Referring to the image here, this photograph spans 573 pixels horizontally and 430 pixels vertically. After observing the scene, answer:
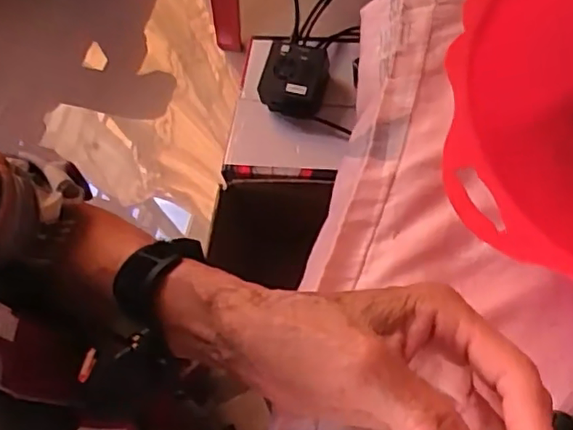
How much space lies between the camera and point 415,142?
34.5 cm

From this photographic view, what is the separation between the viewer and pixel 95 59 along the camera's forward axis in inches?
60.70

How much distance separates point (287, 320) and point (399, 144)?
0.159 meters

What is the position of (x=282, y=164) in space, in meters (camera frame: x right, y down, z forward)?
(-0.003, -0.063, 0.728)

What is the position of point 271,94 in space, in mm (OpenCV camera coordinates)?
(-18, -151, 735)

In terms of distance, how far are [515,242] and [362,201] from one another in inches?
4.32

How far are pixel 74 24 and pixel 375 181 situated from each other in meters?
1.275

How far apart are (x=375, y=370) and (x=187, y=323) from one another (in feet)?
0.387

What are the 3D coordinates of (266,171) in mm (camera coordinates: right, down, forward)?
(-23, -54, 725)

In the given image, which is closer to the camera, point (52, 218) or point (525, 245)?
point (525, 245)

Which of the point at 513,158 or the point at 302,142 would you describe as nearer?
the point at 513,158

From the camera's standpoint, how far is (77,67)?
1.544 meters

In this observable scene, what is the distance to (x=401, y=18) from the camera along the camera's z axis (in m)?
0.382

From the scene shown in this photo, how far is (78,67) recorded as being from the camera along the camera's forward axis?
154.5 centimetres

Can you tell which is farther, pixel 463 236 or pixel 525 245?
pixel 463 236

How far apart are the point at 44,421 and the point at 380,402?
0.640 feet

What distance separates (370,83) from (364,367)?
0.786 feet

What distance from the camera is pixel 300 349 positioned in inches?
8.80

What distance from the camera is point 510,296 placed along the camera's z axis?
0.301 metres

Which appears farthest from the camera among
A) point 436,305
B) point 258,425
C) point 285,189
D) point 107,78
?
point 107,78

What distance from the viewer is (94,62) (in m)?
1.558

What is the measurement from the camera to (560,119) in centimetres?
33.6

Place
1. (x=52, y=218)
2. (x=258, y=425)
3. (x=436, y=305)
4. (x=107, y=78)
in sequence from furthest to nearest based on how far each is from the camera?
(x=107, y=78), (x=258, y=425), (x=52, y=218), (x=436, y=305)
